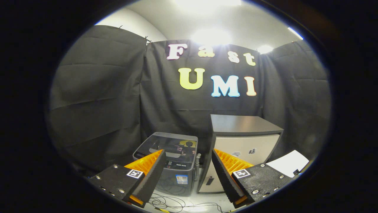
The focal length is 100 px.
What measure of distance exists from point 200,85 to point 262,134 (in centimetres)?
94.6

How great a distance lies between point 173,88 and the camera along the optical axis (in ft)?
3.634

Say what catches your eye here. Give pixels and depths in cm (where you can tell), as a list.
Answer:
- washing machine (169, 159)
- small cabinet (242, 148): 35.6 cm

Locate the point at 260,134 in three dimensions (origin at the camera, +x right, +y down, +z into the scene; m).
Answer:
(0.306, 0.120, 0.332)

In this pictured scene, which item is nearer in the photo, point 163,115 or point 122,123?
point 122,123

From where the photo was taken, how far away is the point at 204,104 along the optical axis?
44.67 inches

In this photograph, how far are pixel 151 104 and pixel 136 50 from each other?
807mm

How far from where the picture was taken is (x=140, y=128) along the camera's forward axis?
3.400ft

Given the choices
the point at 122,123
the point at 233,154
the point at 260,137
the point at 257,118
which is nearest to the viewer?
the point at 260,137

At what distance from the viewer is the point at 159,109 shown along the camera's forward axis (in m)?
1.105

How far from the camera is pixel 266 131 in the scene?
32.3 cm

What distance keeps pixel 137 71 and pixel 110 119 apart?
26.97 inches

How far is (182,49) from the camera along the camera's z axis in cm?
107.1

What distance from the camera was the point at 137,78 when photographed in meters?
0.942

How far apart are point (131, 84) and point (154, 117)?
51.4 cm

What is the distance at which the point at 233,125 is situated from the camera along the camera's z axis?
0.422 m

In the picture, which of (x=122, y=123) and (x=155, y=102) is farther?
(x=155, y=102)

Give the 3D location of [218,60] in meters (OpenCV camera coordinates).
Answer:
(0.374, -0.764, 1.096)
